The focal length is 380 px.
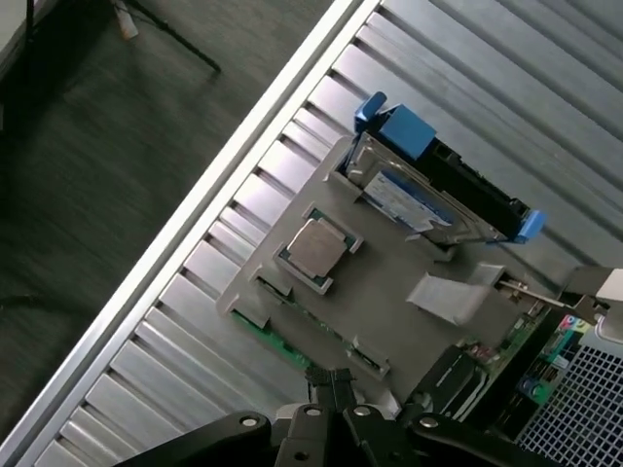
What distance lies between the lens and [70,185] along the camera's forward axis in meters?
1.226

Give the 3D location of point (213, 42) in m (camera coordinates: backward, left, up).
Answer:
(-1.252, 0.319, 0.645)

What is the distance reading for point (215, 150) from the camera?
1228 mm

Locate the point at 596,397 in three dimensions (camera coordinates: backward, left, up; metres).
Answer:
(-0.268, -0.202, -0.113)

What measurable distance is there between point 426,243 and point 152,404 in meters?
0.297

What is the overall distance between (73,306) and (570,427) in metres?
1.321

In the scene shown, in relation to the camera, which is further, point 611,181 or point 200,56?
point 200,56

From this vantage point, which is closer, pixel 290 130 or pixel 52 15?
pixel 290 130

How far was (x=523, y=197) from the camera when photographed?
1.207 ft

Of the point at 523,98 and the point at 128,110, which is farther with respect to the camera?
the point at 128,110

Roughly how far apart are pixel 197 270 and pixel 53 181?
1145mm

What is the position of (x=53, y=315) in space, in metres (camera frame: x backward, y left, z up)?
(-1.199, 0.815, -0.246)

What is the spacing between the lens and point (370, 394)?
1.160ft

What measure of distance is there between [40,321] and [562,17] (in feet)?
4.789

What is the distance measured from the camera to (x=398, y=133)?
0.686 ft

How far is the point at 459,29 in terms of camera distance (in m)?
0.375

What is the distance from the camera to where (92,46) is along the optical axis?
49.50 inches

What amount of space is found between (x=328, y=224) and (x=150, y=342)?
0.205m

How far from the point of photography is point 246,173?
0.370m

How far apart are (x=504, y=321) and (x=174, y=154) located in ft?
3.906

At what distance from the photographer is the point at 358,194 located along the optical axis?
32.5 centimetres
